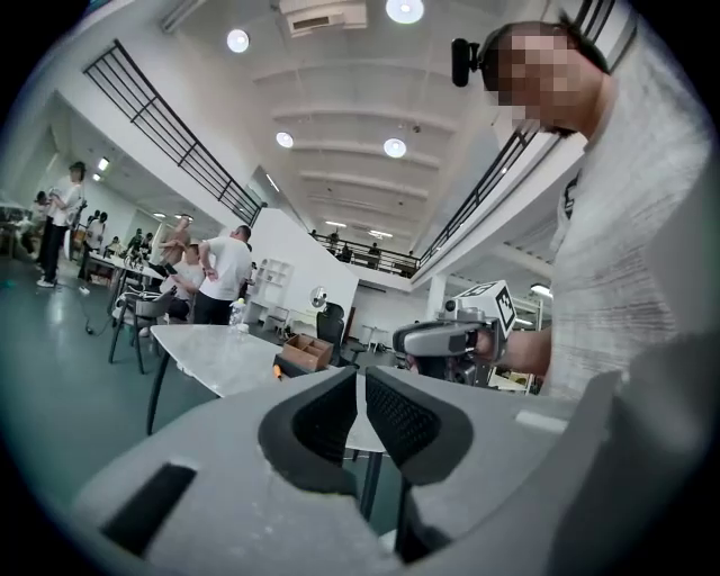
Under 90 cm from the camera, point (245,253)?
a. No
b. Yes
a
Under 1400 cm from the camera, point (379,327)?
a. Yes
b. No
a
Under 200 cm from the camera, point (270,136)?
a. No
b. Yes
a
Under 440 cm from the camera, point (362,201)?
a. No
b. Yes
a
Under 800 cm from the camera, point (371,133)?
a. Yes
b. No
a
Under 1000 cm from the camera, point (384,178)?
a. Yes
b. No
a
